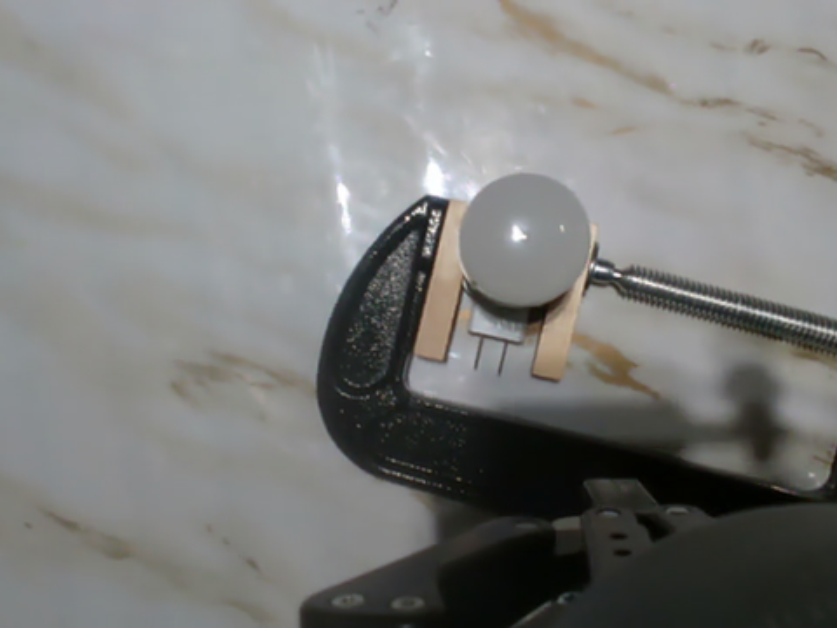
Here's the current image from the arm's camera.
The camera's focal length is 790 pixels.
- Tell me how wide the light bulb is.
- 1.8 inches
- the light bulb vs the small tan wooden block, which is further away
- The small tan wooden block
